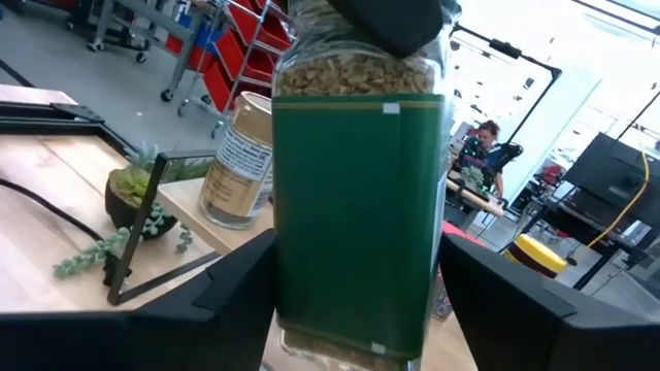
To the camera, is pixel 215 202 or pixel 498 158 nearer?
pixel 215 202

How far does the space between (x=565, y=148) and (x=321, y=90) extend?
425.2 centimetres

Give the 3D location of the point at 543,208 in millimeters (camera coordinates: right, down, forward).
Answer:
(1568, 157, 2447)

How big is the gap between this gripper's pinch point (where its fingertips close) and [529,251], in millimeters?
289

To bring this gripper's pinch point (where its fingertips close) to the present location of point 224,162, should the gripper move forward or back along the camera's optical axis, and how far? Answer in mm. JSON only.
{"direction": "forward", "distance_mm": 166}

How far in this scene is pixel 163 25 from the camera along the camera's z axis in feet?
10.428

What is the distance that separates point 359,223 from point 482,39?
4226mm

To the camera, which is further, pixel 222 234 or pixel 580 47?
pixel 580 47

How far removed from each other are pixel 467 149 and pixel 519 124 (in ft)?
3.026

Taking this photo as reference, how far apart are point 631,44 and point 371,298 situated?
14.605 ft

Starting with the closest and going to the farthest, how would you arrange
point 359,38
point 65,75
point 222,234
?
point 359,38, point 222,234, point 65,75

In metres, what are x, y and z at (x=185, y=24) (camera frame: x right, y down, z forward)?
(-1.403, -1.564, 3.170)

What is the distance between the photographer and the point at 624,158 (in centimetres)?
218.3

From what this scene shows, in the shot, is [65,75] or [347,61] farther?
[65,75]

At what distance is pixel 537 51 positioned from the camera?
3.522 metres

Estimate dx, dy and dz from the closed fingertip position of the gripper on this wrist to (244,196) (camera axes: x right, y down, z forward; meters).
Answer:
(-0.084, -0.011, 0.175)

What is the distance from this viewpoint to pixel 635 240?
2180mm

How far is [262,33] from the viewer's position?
285.3 cm

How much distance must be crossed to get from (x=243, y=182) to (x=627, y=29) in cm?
436.8

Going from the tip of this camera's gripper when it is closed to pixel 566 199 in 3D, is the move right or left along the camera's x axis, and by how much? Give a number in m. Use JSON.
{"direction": "right", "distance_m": 1.657}

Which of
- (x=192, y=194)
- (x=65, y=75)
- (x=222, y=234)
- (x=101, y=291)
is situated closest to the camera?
(x=222, y=234)

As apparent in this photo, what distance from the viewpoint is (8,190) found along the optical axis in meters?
0.403

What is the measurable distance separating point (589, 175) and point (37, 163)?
2806 millimetres

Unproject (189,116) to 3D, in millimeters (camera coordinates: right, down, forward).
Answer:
(-1349, -668, 3151)

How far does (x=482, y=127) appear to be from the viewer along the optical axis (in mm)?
3434

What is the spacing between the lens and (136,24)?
3.626 meters

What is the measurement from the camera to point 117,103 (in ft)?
8.685
